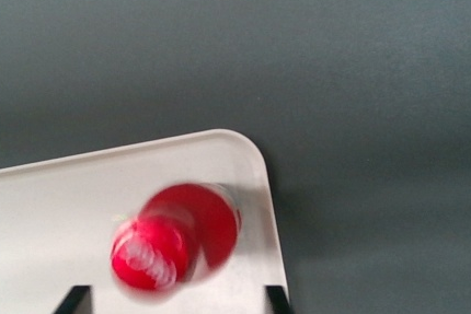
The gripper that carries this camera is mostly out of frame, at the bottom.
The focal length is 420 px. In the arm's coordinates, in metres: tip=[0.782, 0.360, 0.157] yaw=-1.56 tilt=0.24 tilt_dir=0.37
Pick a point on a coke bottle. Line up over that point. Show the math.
Coke bottle: pixel (175, 242)
Spot straight below the gripper: (207, 251)
Error right in the image ≈ 0.004 m
Error up in the image ≈ 0.024 m
Image right, in the arm's axes = (cos(yaw), sin(yaw)) = (cos(-1.56), sin(-1.56)) = (0.011, -1.000)
Image up, in the arm's axes = (-sin(yaw), cos(yaw)) = (1.000, 0.011)
Move = error right × image right + error up × image up = 0.004 × (0.011, -1.000) + 0.024 × (1.000, 0.011) = (0.024, -0.004) m
Goal = tip + move = (0.782, 0.360) + (0.024, -0.004) = (0.806, 0.356) m
Length of the move = √(0.024² + (-0.004)²) = 0.024 m
Lined up already (within 0.02 m)? 0.024 ≥ 0.02, so no
